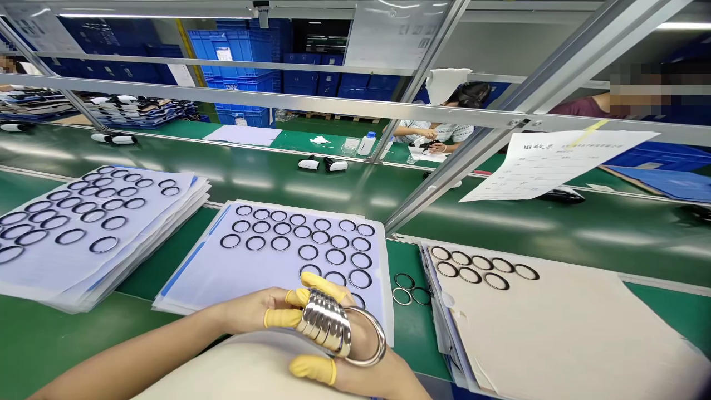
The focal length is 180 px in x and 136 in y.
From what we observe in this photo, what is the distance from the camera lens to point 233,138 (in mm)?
1053

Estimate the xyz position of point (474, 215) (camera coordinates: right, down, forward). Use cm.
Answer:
(47.6, 8.8, 95.9)

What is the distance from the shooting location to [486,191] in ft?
1.37

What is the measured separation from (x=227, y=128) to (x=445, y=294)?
1.82 m

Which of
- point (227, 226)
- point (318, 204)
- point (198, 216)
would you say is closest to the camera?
point (227, 226)

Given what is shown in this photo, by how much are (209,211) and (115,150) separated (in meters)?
1.22

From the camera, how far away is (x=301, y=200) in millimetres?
1275

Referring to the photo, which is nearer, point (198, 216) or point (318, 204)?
point (198, 216)

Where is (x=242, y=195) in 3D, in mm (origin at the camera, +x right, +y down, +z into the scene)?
(-742, -38, 1016)

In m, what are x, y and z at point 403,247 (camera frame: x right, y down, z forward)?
(0.158, 0.225, 0.729)

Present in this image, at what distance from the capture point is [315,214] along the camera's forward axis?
1.914 feet

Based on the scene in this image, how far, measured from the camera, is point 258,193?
1.18 metres

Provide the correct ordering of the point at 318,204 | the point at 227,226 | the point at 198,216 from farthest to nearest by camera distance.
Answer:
the point at 318,204, the point at 198,216, the point at 227,226

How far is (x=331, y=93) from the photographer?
3.76 m

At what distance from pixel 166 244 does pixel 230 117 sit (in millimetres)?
1509

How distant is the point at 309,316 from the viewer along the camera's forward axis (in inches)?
6.79

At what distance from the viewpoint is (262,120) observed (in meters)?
1.43

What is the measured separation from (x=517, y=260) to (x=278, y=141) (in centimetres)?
135.7

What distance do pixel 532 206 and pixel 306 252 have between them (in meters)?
1.06

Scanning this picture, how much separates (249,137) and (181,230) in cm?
100.8

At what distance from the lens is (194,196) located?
48.8 cm

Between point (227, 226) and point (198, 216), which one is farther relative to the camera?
point (198, 216)
